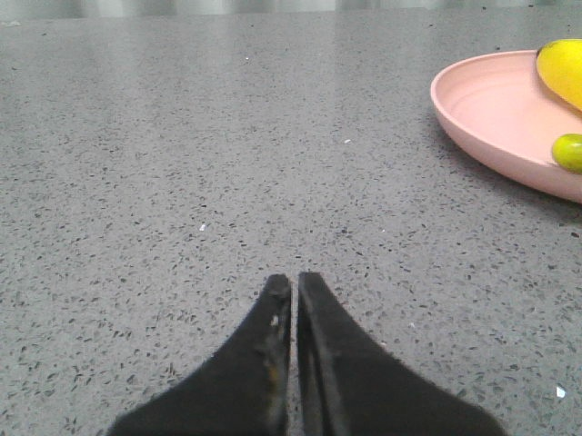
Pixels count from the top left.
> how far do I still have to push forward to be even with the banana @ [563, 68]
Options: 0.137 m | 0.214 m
0.214 m
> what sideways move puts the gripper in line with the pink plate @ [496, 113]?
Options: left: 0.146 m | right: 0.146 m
right: 0.146 m
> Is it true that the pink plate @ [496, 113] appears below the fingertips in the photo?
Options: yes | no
no
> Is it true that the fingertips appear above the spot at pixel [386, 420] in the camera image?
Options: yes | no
yes
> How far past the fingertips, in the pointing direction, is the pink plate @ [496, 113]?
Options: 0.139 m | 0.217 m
0.217 m
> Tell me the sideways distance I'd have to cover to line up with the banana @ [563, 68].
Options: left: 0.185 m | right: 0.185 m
right: 0.185 m
